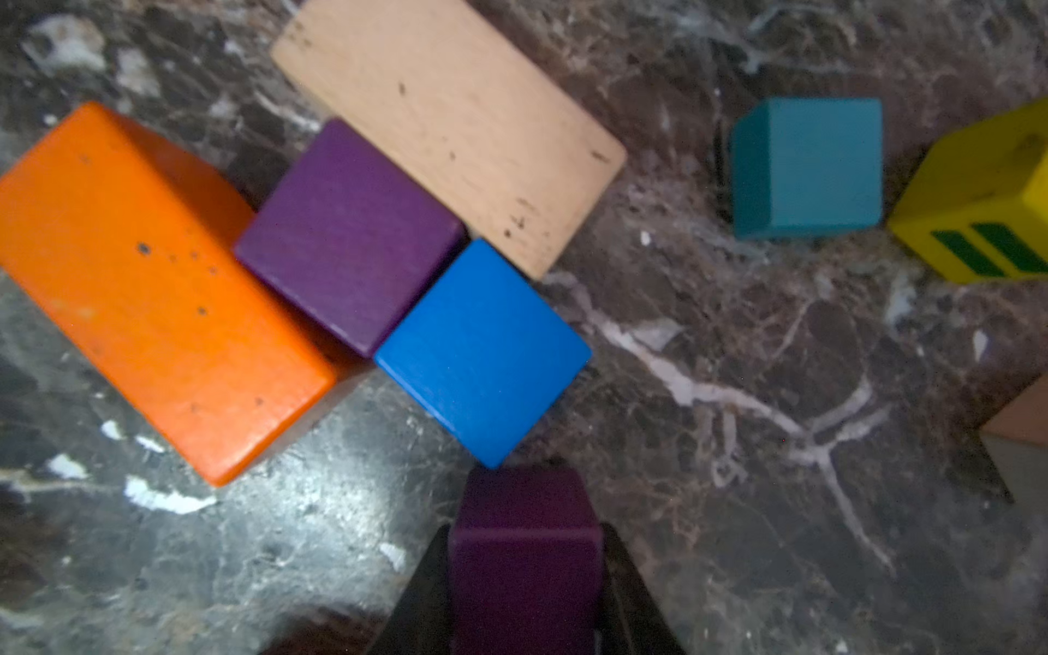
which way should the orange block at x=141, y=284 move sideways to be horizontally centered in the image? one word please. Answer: right
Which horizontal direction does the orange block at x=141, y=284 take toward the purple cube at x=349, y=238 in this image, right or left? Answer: right
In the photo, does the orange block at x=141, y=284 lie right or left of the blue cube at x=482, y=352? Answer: left
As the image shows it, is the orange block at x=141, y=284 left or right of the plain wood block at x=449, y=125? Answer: left
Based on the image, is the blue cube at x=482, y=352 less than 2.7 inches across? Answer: yes
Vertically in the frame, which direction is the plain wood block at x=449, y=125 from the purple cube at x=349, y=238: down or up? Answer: up
